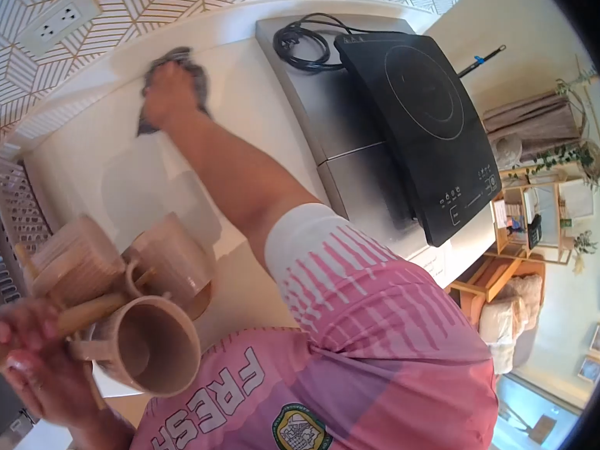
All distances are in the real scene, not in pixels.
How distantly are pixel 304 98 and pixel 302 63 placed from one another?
70 mm

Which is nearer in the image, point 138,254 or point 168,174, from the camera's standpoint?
point 138,254

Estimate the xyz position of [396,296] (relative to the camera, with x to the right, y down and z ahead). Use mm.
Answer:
(67, 48, 148)

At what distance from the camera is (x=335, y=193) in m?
0.359

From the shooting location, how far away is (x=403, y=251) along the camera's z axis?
1.305ft

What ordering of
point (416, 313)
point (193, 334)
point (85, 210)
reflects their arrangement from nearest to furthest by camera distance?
point (416, 313) → point (193, 334) → point (85, 210)

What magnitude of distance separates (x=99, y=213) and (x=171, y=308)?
0.264 metres

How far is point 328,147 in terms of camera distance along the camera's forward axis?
0.352 metres

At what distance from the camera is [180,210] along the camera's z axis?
0.334 m

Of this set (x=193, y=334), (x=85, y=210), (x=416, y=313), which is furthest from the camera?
(x=85, y=210)

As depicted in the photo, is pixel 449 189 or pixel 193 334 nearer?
pixel 193 334

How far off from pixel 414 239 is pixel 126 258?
0.437 meters

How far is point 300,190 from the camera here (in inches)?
10.39

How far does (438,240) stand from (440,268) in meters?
0.113

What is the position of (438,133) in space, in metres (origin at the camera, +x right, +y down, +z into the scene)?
(0.228, -0.145, 0.317)

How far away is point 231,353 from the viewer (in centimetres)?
22.0

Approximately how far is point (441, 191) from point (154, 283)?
409mm

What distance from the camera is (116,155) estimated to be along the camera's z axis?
30.4 cm

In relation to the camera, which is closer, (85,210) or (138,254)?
(138,254)

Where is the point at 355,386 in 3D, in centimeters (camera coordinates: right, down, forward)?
(3.8, 10.1, 12.2)

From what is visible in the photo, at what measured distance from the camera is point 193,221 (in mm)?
342

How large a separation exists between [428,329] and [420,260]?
0.301 m

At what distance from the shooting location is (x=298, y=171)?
0.387 metres
